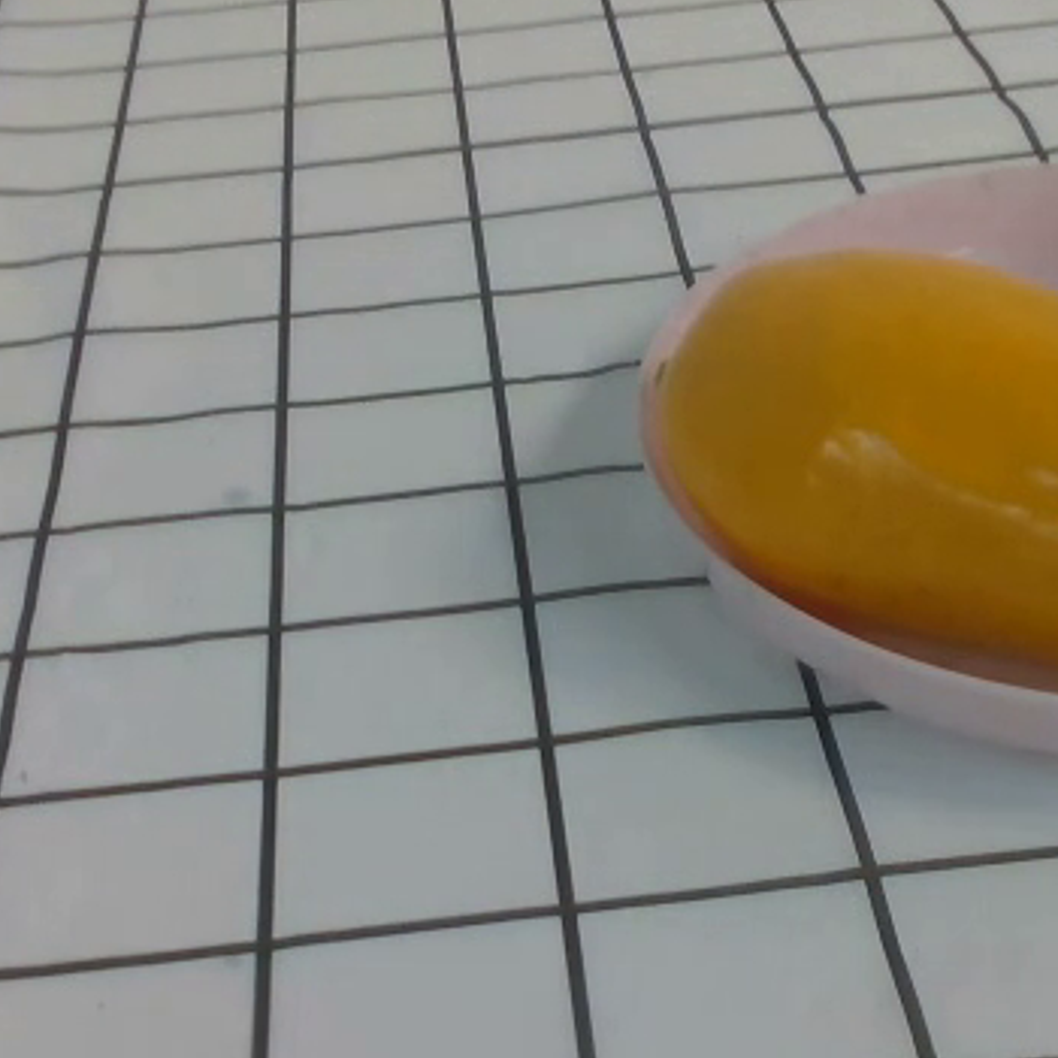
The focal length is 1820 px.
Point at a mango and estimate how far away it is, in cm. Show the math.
Pixel: (953, 451)
Opposite edges: (960, 643), (1025, 283)
Size in pixels = √((1025 - 960)² + (643 - 283)²) = 366 px
Physical size ≈ 6.4 cm
Depth = focal length × physical size / size in pixels = 1820 × 6.4 / 366 = 31.8 cm
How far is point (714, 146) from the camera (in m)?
0.48
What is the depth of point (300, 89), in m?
0.53
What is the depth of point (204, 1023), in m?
0.28
